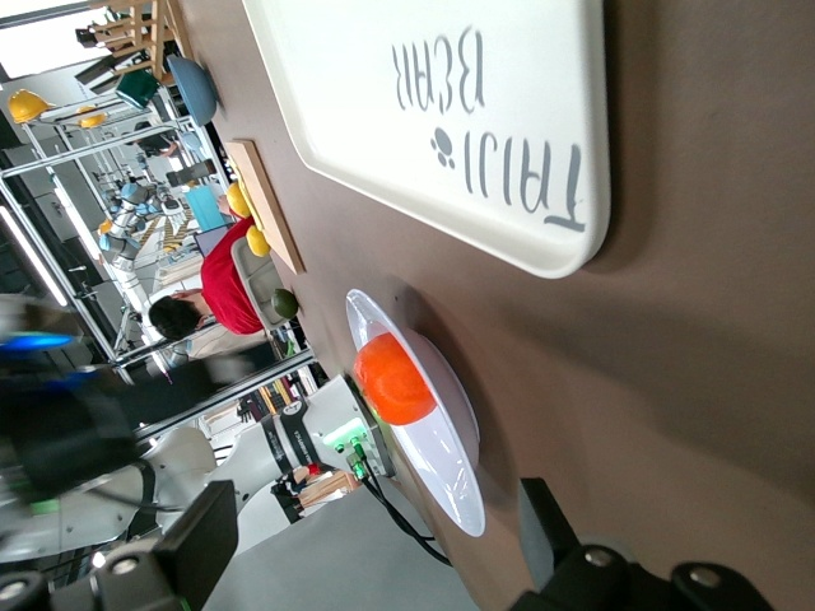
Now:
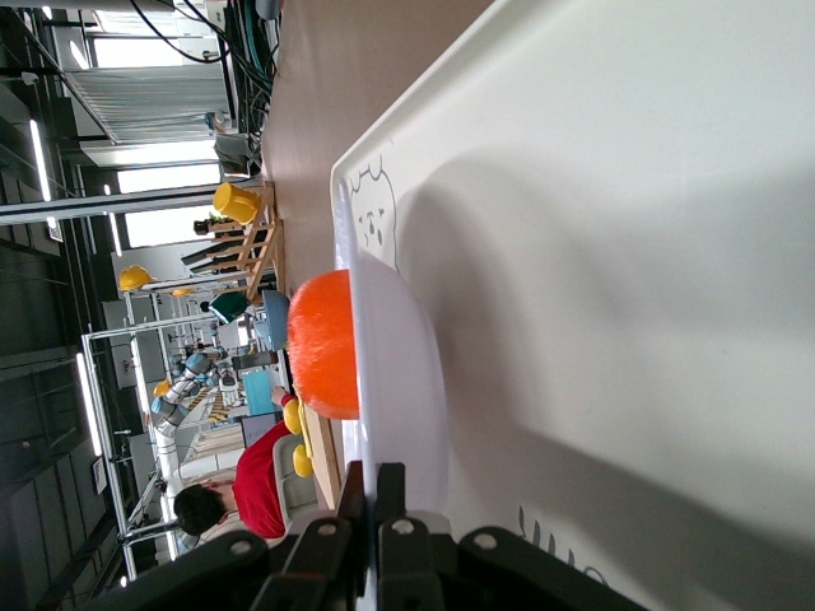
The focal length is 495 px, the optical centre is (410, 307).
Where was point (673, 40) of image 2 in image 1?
out of view
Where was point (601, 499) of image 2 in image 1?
out of view
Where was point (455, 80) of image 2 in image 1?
out of view
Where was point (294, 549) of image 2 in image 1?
on the gripper
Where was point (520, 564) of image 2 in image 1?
on the gripper
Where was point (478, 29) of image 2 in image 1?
out of view
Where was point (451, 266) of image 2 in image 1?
out of view
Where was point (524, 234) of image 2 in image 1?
out of view
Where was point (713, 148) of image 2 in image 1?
out of view
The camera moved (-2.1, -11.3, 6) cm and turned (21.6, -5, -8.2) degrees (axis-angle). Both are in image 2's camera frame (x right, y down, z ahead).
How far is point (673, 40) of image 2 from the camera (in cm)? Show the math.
Match in image 1: out of view, so can't triangulate
Estimated depth ~ 10.3 cm
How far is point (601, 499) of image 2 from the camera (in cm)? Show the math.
Match in image 1: out of view, so can't triangulate
Estimated depth ~ 15.3 cm
